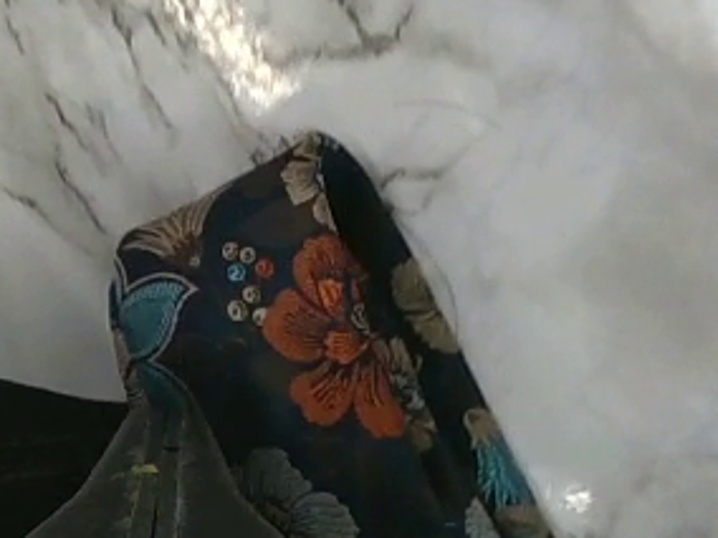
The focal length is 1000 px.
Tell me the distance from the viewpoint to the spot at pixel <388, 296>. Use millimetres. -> 176
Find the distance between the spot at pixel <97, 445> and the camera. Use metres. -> 0.156
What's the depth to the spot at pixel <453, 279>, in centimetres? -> 17.8
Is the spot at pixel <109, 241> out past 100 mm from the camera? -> yes
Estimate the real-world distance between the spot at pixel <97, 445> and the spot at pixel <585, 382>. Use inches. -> 3.3
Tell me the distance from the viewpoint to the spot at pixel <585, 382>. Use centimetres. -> 17.5
